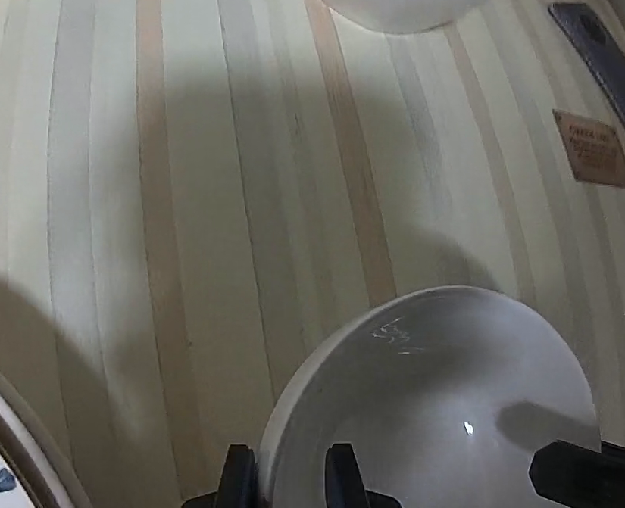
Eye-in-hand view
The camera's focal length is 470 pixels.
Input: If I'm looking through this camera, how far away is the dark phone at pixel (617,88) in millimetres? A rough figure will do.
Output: 292
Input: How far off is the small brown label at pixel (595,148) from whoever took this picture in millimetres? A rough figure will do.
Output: 263
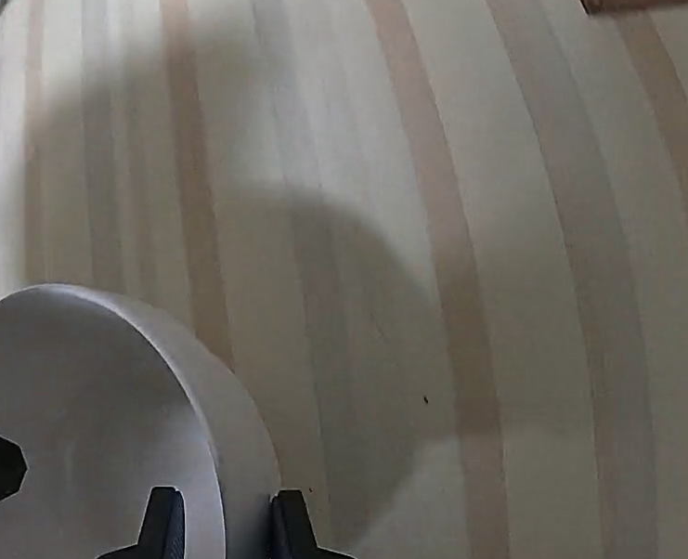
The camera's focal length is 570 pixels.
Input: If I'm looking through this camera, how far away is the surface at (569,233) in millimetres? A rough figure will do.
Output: 142
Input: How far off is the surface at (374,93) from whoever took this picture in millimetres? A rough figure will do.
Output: 166
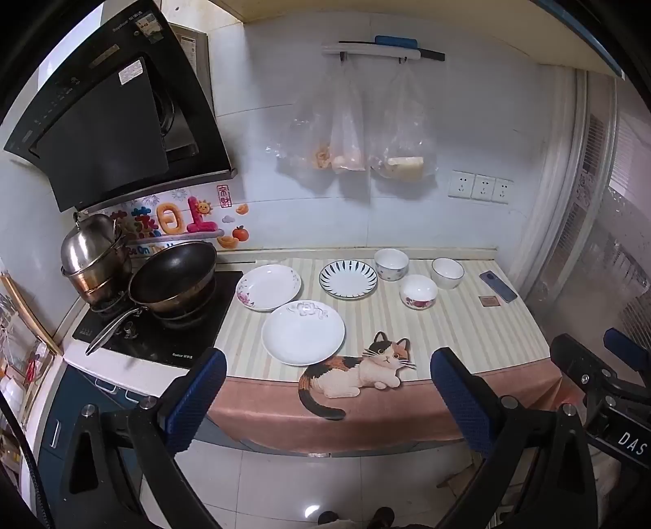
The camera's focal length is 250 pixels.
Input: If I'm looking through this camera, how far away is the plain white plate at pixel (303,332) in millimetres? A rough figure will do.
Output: 652
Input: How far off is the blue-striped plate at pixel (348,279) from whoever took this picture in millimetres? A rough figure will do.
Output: 815
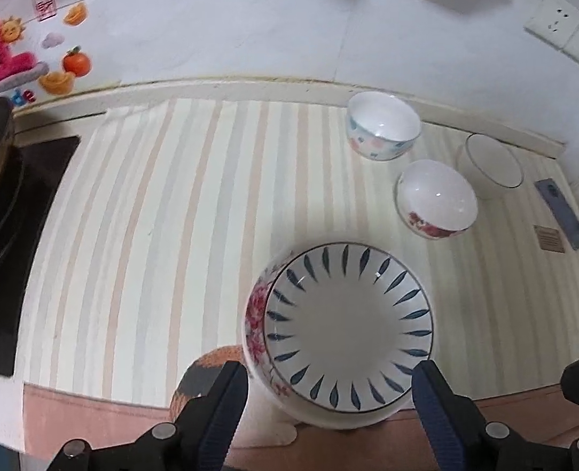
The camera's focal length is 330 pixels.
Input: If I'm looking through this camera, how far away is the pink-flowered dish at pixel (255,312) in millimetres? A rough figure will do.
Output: 312
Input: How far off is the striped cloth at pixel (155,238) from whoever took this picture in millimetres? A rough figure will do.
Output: 391
